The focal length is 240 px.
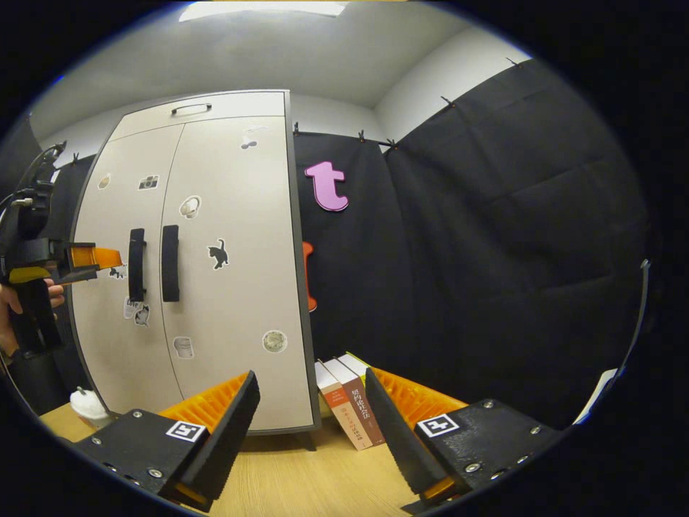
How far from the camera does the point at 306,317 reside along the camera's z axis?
1.295 feet

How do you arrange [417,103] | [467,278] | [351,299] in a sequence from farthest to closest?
[417,103] > [351,299] > [467,278]

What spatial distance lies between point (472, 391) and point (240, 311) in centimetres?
83.2

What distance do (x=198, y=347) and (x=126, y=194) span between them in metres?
0.399

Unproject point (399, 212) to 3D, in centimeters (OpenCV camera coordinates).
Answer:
(25.5, -23.7, 100.7)

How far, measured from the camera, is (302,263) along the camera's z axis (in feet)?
1.341

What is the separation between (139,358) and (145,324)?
0.291 feet

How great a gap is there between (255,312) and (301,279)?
0.108 metres

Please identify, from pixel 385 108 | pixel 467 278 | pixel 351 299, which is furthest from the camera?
pixel 385 108

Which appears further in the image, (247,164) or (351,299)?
(351,299)

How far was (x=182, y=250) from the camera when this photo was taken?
33.6 centimetres

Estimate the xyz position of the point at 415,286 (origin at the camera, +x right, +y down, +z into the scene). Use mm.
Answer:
(303, 130, 936)

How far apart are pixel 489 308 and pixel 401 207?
24.93 inches

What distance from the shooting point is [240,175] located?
39.7 centimetres

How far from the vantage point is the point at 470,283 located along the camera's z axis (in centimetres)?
71.9

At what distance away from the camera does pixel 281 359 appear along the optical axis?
367 millimetres

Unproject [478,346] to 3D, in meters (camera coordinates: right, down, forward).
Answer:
(0.481, 0.333, 0.644)

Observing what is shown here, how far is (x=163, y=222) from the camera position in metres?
0.329

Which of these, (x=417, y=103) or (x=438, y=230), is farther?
(x=417, y=103)

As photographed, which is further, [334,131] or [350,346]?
[334,131]

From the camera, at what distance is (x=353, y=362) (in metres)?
0.495

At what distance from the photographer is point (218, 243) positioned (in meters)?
0.363

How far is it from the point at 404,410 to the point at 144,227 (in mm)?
497
